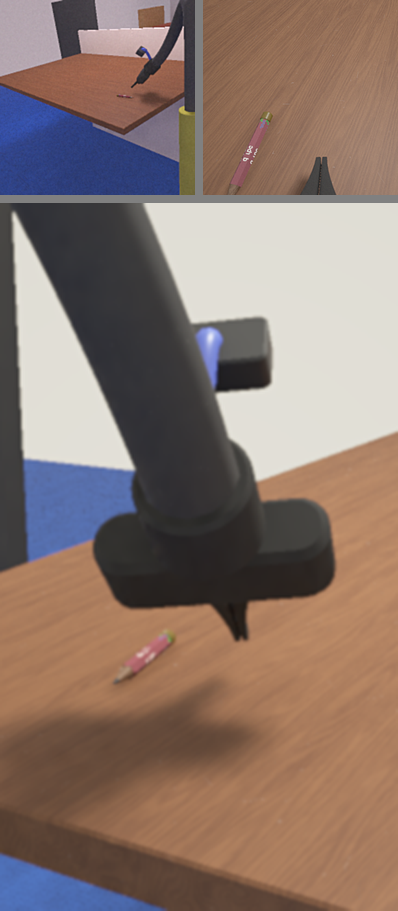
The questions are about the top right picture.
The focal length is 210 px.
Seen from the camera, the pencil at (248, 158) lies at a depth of 19.6 cm.
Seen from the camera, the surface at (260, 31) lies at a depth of 32.1 cm.
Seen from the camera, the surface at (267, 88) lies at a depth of 25.6 cm.
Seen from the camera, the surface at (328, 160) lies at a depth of 20.1 cm.
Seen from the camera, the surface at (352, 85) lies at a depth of 25.6 cm.
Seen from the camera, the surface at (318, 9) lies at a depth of 35.6 cm.
